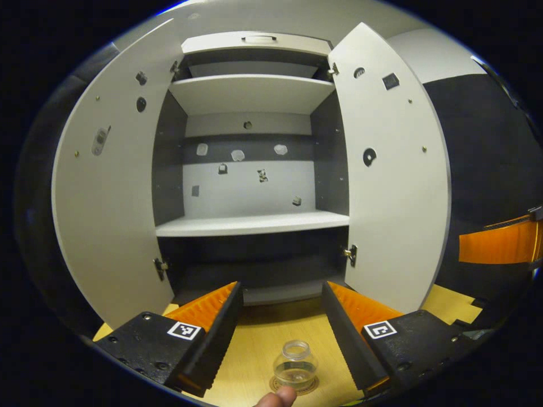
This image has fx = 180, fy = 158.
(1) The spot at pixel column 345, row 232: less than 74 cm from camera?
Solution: yep
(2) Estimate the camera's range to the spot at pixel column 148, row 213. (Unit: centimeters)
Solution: 31 cm
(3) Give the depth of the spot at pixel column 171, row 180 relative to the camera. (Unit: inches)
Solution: 19 in
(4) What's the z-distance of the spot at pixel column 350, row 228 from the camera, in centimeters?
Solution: 39 cm
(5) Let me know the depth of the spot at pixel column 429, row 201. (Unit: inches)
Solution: 7 in
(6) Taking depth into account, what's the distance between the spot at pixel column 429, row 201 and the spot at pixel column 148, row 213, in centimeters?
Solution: 49 cm
